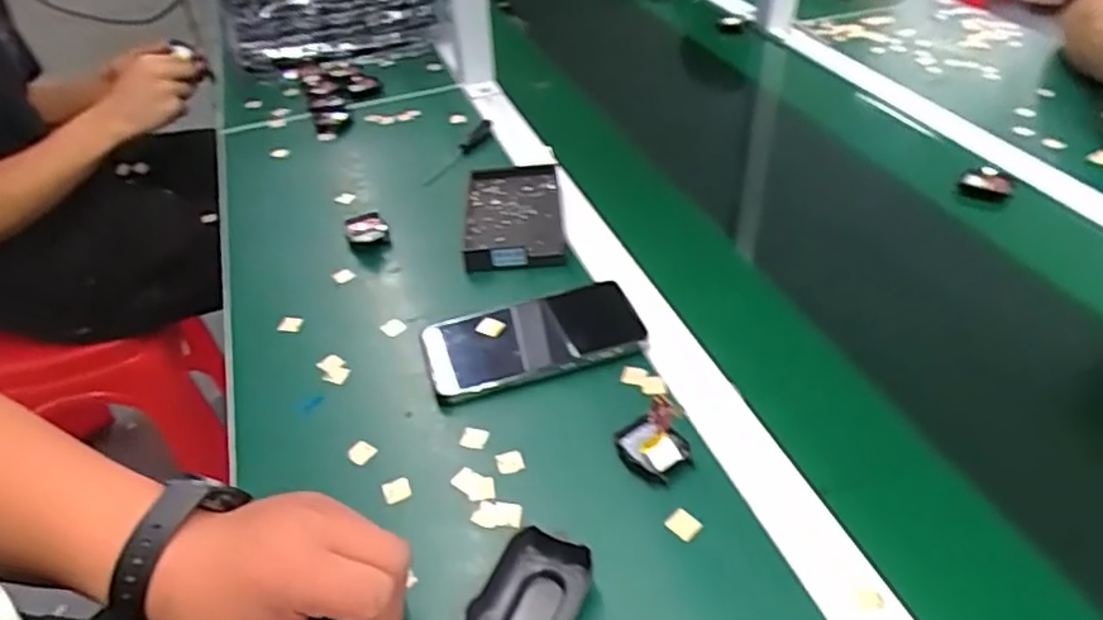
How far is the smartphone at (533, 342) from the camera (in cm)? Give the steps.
Edges: (427, 368), (636, 312)
Physical span across the view ≈ 16.5 cm
Apparent span = √((636 - 427)² + (368 - 312)²) = 216 px
Focal length ≈ 720 px
Depth = focal length × physical span / apparent span = 720 × 16.5 / 216 = 55.0 cm
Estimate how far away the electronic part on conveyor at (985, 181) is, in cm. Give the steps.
Edges: (959, 177), (1012, 192)
Physical span across the view ≈ 5.3 cm
Apparent span = √((1012 - 959)² + (192 - 177)²) = 55 px
Depth = focal length × physical span / apparent span = 720 × 5.3 / 55 = 69.4 cm
